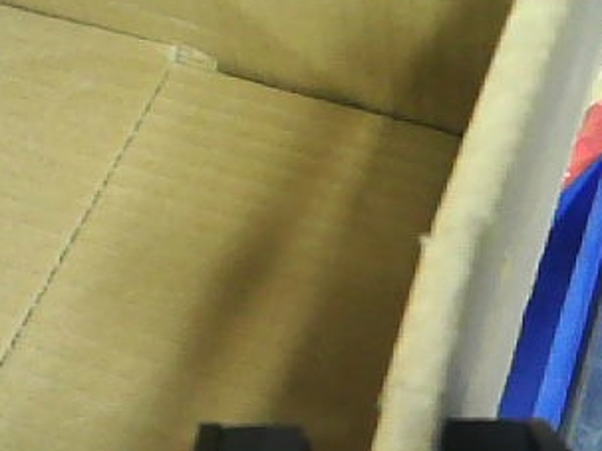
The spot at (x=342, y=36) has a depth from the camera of 317mm.
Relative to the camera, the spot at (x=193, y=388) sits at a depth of 303mm.
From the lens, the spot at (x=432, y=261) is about 98mm away.
